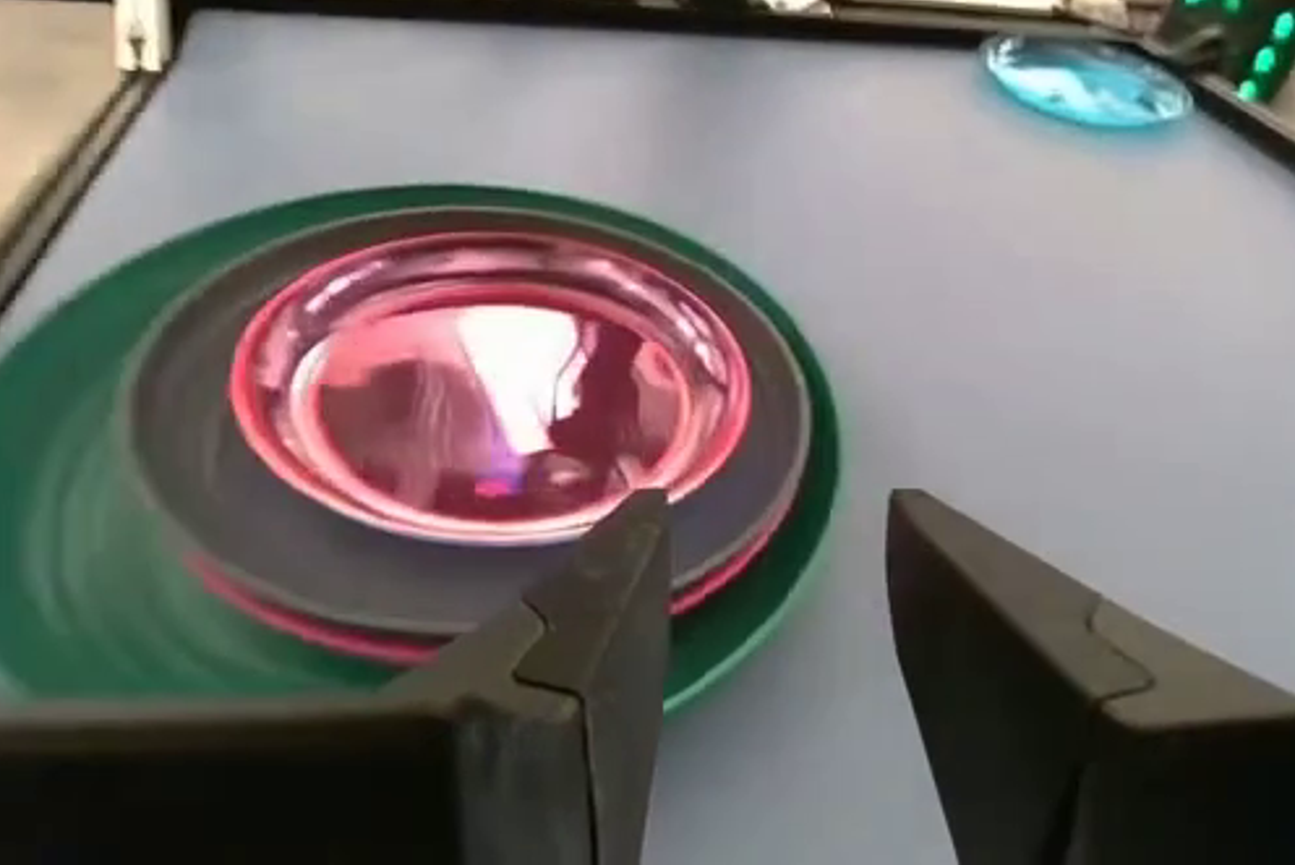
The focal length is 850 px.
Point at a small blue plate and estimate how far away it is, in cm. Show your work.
Pixel: (1092, 82)
Opposite edges: (982, 58), (1190, 110)
Apparent span = √((1190 − 982)² + (110 − 58)²) = 214 px
Actual span ≈ 16.0 cm
Depth = focal length × actual span / apparent span = 850 × 16.0 / 214 = 63.6 cm
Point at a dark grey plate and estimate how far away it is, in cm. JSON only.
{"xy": [763, 461], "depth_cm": 25.5}
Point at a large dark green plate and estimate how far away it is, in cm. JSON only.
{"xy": [27, 552], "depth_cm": 21.1}
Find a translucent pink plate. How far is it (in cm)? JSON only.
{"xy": [484, 382], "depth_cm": 27.4}
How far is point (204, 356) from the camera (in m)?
0.251
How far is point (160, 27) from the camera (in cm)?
48.8
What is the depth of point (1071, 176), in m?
0.536
